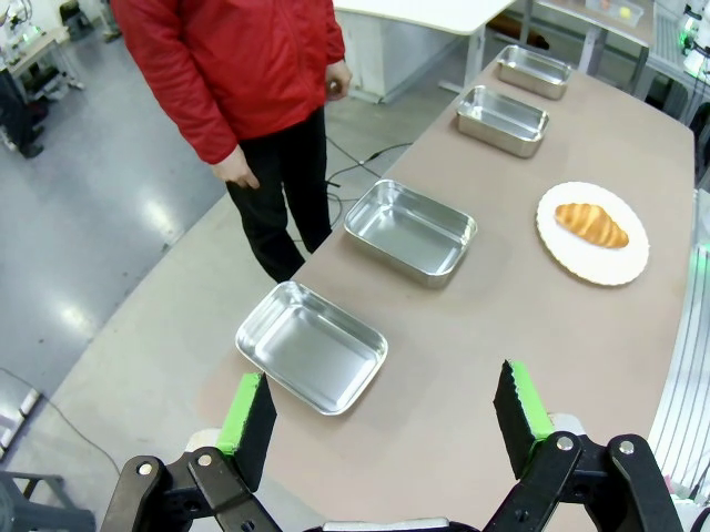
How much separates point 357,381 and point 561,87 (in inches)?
32.07

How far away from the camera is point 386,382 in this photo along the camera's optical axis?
0.529 m

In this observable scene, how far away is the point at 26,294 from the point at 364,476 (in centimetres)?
235.5

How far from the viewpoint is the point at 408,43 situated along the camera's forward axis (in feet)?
7.151

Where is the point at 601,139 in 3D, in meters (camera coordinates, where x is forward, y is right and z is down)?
(0.759, 0.558, -0.301)

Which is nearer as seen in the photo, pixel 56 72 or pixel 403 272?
pixel 403 272

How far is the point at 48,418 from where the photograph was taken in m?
1.411

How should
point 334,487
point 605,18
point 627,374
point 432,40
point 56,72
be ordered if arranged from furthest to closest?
point 56,72 → point 432,40 → point 605,18 → point 627,374 → point 334,487

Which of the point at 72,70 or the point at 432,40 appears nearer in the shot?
the point at 432,40

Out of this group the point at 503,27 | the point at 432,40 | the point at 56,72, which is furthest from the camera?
the point at 56,72

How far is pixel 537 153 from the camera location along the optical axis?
29.14 inches

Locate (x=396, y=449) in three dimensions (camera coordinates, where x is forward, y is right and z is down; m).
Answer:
(0.480, 0.053, 0.227)

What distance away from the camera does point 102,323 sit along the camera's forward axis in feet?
5.464

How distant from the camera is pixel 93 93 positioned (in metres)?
2.965

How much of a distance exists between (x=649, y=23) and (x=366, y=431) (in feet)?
7.332

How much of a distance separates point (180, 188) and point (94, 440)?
1.391 m

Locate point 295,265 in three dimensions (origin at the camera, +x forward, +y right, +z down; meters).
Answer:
(1.454, -0.218, -0.024)

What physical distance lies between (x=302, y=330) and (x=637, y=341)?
0.523 m

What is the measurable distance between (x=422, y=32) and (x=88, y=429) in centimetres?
284.1

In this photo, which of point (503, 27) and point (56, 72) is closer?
point (503, 27)

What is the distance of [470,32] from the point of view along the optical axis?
107.3 centimetres

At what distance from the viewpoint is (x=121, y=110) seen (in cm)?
267.2

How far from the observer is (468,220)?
0.595m
